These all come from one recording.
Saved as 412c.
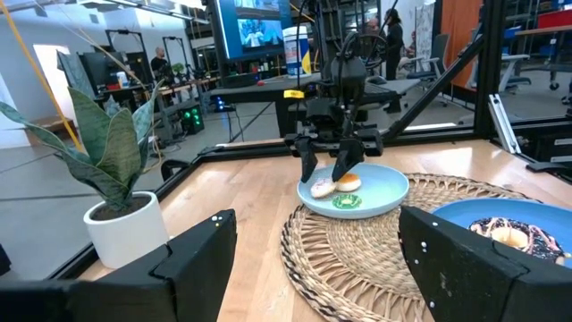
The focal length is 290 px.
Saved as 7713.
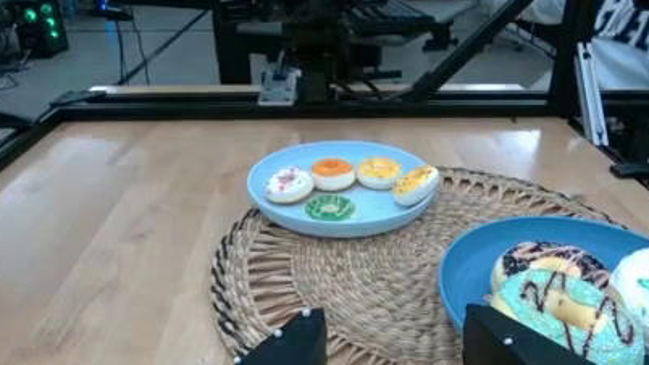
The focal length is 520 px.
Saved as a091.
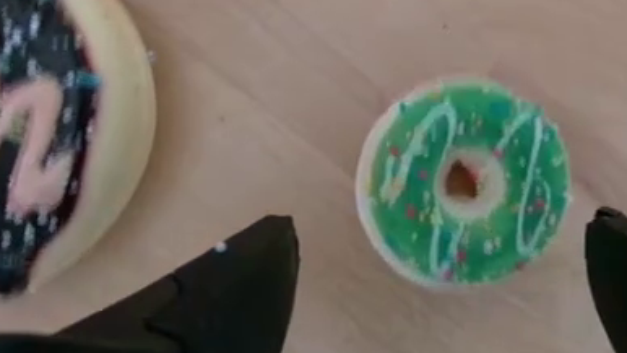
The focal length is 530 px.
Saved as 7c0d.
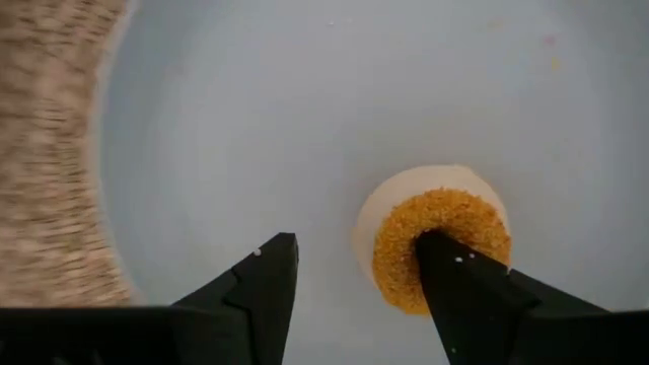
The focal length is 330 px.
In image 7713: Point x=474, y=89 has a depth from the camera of 85.3 centimeters.
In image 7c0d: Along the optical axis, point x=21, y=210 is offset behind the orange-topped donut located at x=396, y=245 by 5.1 centimeters.
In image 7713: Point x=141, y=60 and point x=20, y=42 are 106.6 centimeters apart.
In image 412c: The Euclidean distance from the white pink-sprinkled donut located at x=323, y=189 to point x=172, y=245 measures 42.4 centimeters.
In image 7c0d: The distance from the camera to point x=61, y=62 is 13.2 centimeters.
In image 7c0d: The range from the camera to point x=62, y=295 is 15.3 centimeters.
